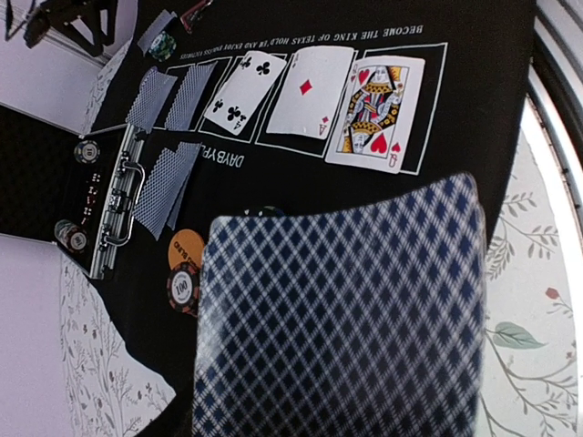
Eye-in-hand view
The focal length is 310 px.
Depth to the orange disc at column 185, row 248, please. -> 27.3 centimeters
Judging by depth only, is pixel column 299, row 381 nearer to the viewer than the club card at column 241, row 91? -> yes
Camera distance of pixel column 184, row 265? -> 23.8 centimeters
